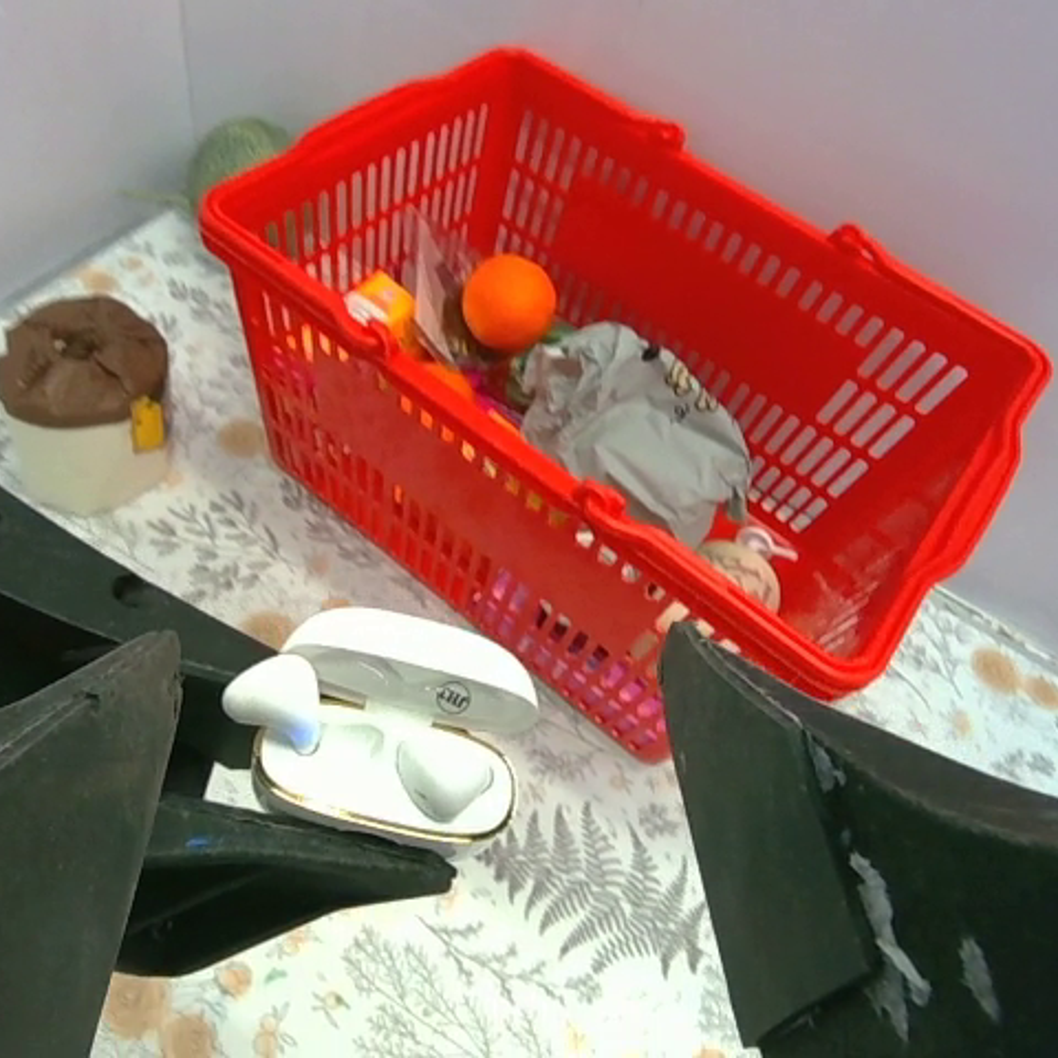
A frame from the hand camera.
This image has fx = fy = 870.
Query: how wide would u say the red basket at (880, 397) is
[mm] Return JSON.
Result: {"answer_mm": 437}
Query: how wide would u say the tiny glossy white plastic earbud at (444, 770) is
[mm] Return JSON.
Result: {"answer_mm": 16}
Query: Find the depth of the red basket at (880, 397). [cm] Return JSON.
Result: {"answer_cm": 60.6}
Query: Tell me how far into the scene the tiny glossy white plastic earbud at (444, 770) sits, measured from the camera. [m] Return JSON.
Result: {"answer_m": 0.166}
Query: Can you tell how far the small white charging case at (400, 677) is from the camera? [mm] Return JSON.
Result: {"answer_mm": 171}
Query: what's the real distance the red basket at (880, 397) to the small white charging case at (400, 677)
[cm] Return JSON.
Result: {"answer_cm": 55.8}
